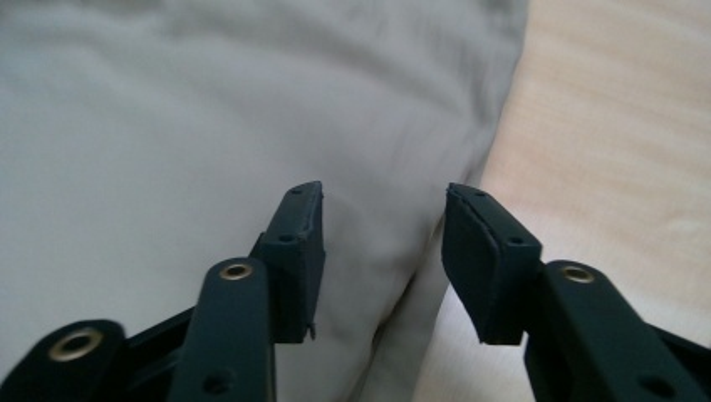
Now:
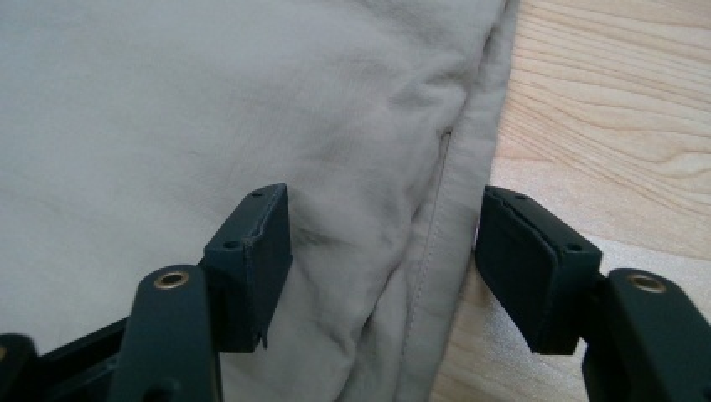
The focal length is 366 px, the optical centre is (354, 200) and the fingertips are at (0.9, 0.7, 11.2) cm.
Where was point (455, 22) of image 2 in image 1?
[476, 83]
